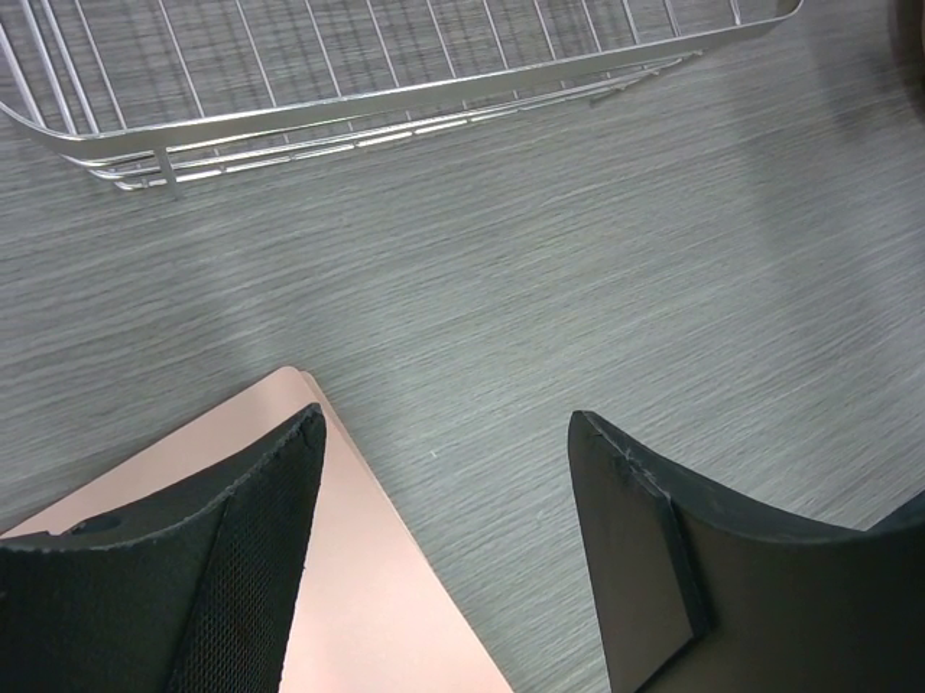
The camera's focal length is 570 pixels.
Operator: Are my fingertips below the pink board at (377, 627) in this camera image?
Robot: No
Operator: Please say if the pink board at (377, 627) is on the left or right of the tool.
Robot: Left
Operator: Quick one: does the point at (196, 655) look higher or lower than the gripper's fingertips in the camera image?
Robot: Lower
